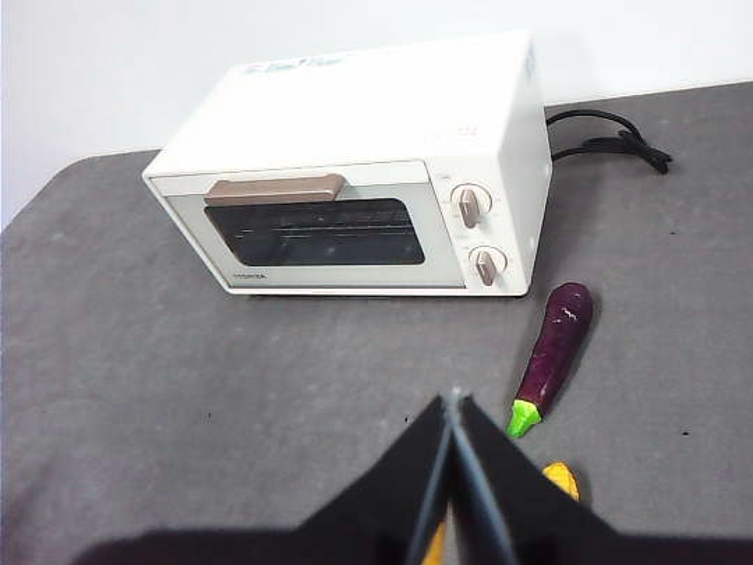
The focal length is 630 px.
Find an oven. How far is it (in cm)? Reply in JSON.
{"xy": [363, 165], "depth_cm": 54.7}
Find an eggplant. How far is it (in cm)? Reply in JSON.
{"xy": [552, 355], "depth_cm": 56.5}
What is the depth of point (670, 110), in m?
0.833
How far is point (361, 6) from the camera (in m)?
0.838
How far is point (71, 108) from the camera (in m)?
1.021
